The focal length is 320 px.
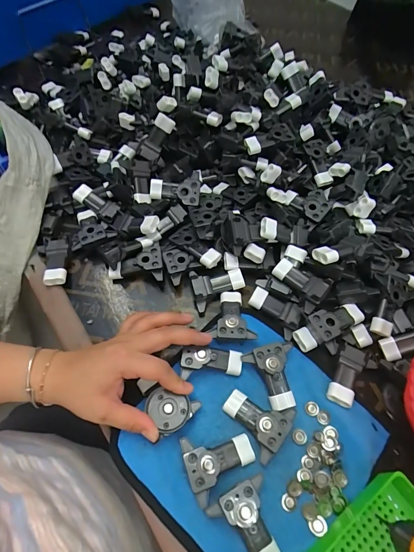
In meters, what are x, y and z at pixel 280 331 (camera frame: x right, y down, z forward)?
(0.086, 0.065, 0.376)

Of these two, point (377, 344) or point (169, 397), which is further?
point (377, 344)

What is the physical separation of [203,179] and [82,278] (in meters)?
0.227

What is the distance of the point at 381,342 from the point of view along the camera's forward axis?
0.357m

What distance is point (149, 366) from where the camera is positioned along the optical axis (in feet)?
0.976

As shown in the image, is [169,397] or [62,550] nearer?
[62,550]

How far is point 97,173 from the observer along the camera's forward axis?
1.592ft

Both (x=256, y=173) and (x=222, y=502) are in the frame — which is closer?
(x=222, y=502)

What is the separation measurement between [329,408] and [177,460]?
0.163 meters

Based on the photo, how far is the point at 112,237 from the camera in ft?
1.391

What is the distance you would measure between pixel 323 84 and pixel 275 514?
21.61 inches

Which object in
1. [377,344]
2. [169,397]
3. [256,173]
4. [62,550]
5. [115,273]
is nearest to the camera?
[62,550]

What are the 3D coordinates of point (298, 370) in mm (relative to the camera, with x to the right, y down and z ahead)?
(101, 104, 352)

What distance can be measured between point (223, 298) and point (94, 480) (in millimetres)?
233

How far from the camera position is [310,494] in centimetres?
29.6

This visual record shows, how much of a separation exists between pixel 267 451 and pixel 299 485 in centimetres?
4.4

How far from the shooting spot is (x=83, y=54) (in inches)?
25.09

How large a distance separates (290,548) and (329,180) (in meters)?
0.425

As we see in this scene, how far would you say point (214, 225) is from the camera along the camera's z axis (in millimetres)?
409

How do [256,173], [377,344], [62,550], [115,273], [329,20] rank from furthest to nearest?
[329,20] > [256,173] > [115,273] > [377,344] > [62,550]

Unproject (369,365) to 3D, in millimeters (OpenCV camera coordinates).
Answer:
(179, 99, 352)

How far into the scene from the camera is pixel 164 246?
413mm

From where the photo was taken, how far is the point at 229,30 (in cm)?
52.1
